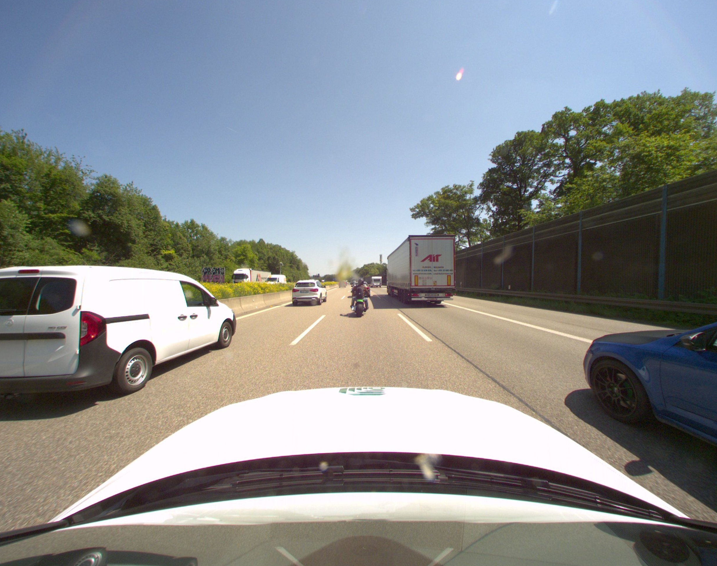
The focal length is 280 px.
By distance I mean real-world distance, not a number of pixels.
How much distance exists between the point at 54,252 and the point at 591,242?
165 feet

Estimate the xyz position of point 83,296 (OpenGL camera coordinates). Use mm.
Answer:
(-3325, -163, -3435)

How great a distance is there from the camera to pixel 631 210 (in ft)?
40.0

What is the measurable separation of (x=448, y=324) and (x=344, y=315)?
15.5ft

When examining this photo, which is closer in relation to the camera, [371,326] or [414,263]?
[371,326]

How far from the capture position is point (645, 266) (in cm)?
1151

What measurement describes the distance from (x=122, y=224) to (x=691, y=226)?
2049 inches

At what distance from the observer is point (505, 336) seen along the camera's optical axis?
7448 mm

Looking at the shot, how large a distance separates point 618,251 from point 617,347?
1318cm

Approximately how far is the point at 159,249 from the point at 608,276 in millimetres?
69311

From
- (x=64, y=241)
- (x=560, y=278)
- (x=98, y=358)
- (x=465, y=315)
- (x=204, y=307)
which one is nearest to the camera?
(x=98, y=358)

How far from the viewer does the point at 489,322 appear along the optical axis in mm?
9827

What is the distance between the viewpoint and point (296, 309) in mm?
16384

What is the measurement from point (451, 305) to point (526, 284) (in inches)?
275

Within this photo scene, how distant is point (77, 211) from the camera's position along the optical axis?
36894 mm

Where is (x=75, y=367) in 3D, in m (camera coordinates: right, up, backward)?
(-3.19, -0.94, -3.21)

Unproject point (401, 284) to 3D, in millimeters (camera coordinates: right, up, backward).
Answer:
(2930, -125, -19149)

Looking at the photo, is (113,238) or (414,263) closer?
(414,263)

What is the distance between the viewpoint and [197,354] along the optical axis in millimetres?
5780

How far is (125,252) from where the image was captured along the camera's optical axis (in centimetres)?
4163

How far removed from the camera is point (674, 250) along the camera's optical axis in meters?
10.5

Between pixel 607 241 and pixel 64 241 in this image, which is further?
pixel 64 241

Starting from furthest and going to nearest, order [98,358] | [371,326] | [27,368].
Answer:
1. [371,326]
2. [98,358]
3. [27,368]
